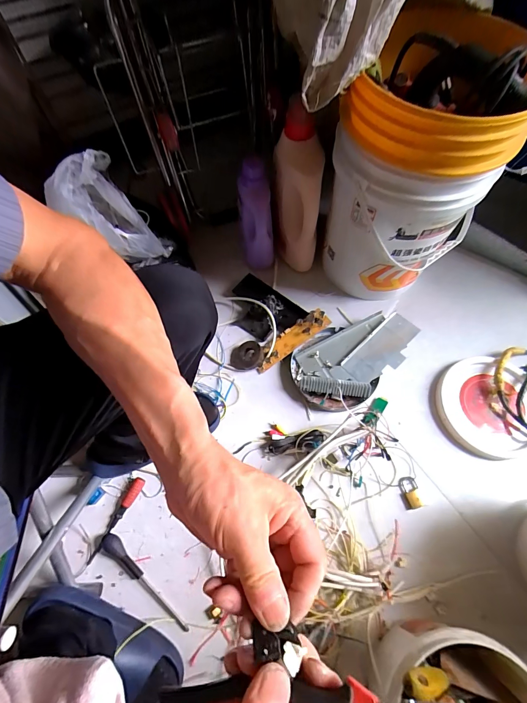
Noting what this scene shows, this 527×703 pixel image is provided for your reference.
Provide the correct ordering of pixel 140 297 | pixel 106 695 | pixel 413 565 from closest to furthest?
1. pixel 140 297
2. pixel 106 695
3. pixel 413 565

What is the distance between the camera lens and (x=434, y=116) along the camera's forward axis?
1.449 feet

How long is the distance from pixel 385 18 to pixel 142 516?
2.871 feet

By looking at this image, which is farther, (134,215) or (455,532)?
(134,215)

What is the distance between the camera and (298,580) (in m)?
0.223

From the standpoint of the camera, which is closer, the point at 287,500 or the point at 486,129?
the point at 287,500

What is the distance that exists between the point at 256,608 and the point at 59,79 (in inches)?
40.63

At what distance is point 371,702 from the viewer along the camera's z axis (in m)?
0.181

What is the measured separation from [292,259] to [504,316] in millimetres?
558

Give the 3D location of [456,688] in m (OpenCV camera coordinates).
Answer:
(0.260, 0.455, 0.452)

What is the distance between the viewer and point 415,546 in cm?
63.4

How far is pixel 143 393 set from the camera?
0.269 meters

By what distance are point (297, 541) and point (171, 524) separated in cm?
51.2

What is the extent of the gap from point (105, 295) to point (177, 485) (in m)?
0.167

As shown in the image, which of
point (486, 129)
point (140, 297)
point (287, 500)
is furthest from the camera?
point (486, 129)

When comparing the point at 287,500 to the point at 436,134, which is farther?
the point at 436,134

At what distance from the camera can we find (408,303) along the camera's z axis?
87.7cm

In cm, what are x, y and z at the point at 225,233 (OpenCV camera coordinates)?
(-10.7, -32.9, 93.3)

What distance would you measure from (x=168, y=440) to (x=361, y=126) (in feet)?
1.762

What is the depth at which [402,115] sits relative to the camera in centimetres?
45.4

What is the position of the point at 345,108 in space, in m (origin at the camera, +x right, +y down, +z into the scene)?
(0.132, -0.391, 0.539)

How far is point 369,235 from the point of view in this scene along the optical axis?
0.686 m

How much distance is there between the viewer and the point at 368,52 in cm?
44.6
